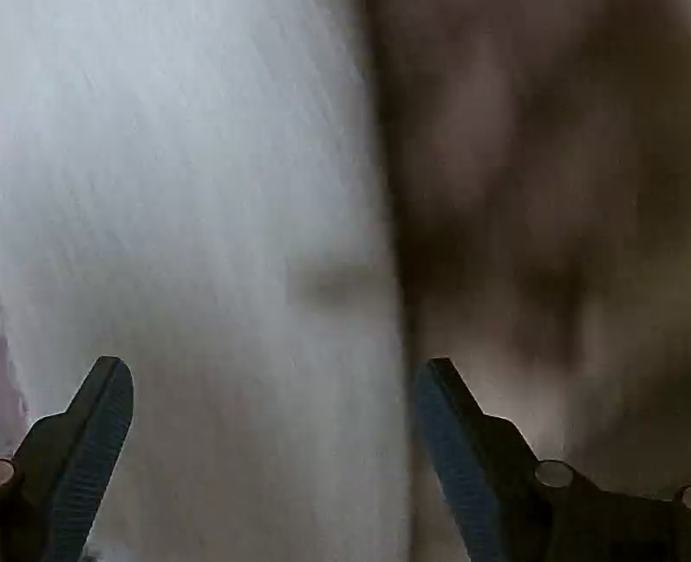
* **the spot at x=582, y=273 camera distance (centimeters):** 14.9
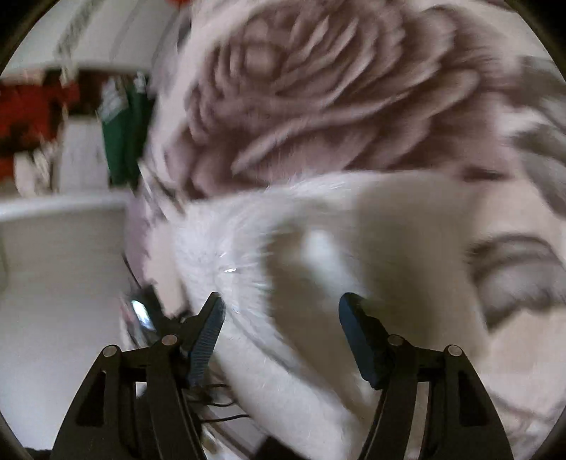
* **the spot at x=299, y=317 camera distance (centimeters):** 23.2
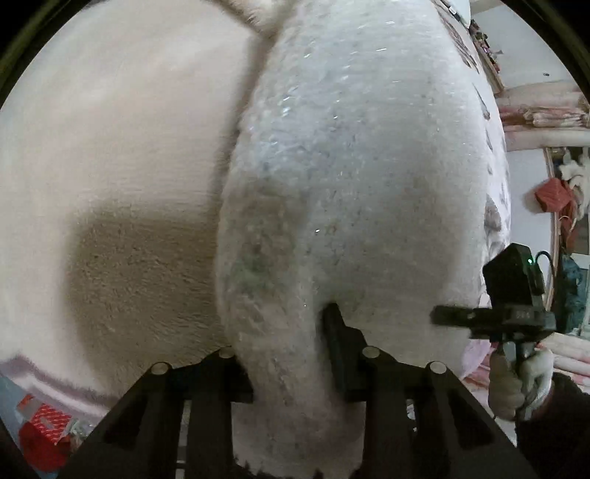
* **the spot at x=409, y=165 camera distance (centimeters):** 14.2
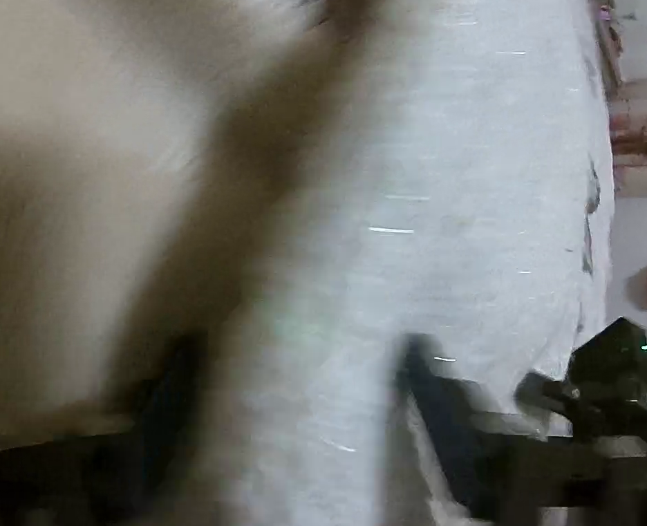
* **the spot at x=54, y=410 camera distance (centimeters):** 7.6
